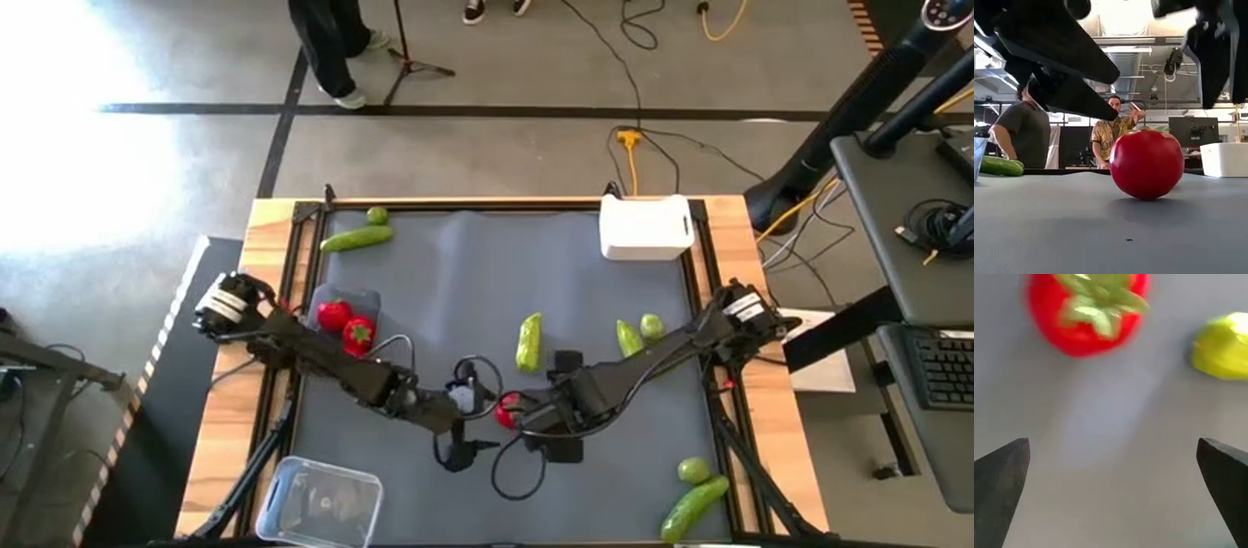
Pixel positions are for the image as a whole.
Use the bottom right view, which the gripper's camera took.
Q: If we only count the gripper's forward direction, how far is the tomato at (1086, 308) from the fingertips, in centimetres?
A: 2.9 centimetres
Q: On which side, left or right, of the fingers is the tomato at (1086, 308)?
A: left
